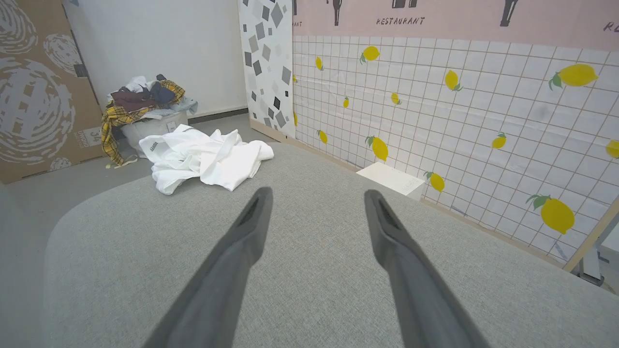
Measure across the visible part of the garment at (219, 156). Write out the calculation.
Actual size ≈ 25.5 cm
Edges: (151, 161), (273, 153)
Apparent size = √((273 − 151)² + (161 − 153)²) = 122 px
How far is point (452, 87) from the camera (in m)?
0.744
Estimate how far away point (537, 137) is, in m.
0.624
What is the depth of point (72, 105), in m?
1.225
